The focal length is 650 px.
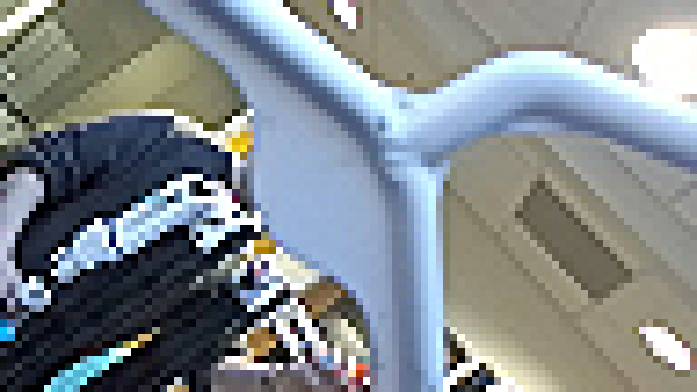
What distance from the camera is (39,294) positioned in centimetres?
94.4

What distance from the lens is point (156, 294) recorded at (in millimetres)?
1021

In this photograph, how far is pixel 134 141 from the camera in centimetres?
105.6

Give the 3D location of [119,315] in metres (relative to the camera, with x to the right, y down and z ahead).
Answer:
(-0.370, 0.195, 1.013)

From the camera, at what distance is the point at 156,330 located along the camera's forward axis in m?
1.172

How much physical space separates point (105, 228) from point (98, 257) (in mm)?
46

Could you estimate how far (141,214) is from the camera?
0.959m

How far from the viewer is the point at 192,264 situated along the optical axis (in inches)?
40.46

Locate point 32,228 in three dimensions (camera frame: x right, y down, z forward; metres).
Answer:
(-0.512, 0.053, 0.994)

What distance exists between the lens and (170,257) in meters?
1.005

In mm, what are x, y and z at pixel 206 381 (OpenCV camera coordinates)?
(-272, 357, 1221)

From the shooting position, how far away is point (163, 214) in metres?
0.962

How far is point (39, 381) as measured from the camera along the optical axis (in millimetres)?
987
